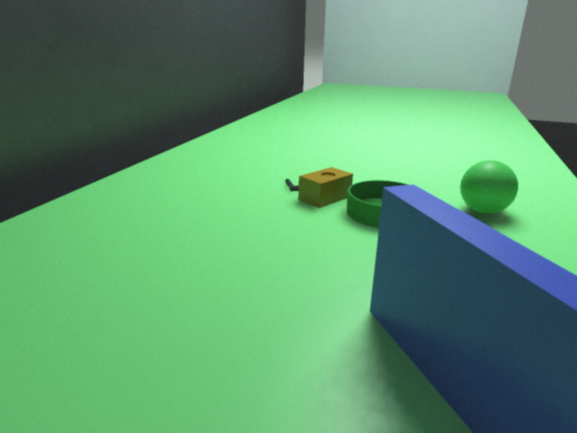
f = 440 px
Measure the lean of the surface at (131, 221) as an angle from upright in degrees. roughly 90°
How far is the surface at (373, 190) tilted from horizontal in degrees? roughly 90°
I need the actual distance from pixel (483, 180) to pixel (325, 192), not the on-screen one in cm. roughly 19.0 centimetres
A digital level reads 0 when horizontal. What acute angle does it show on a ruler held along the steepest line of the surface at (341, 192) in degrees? roughly 90°
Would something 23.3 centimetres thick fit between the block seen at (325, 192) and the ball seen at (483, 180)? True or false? false
